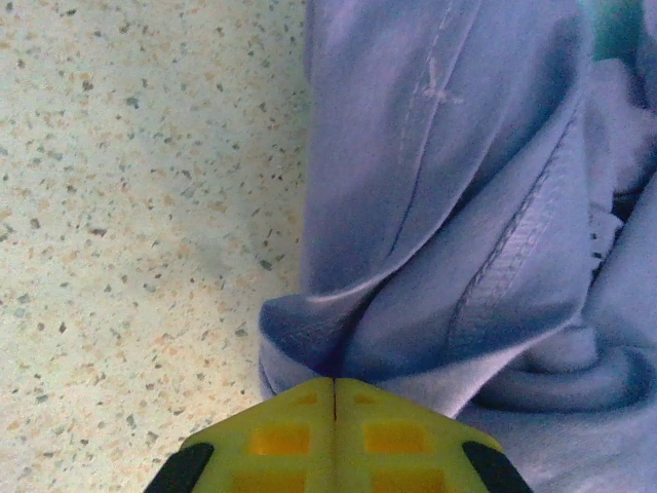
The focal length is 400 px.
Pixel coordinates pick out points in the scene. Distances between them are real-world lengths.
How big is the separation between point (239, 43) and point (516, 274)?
0.133 meters

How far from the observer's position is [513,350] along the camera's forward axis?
0.267ft

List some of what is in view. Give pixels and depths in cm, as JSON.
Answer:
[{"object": "lavender-purple cloth t-shirt", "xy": [441, 205], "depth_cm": 8.3}]

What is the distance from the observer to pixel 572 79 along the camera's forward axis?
79 mm

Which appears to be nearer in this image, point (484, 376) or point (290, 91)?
point (484, 376)

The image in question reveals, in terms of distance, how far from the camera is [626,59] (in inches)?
7.90

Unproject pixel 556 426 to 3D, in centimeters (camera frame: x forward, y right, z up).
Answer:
(8.1, 4.6, -3.6)

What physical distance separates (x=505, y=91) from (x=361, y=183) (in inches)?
1.33

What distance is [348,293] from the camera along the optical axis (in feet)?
0.289

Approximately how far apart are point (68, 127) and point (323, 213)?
10.0 centimetres

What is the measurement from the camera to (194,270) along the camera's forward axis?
143 millimetres

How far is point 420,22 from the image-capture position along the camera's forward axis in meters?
0.079

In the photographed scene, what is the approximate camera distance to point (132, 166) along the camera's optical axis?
0.138 metres

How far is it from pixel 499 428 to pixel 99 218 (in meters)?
0.133

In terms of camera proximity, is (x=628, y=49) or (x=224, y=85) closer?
(x=224, y=85)

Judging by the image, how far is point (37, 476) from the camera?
123 mm

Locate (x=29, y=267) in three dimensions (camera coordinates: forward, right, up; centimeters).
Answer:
(12.6, -9.5, -0.5)

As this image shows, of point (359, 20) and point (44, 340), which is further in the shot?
point (44, 340)
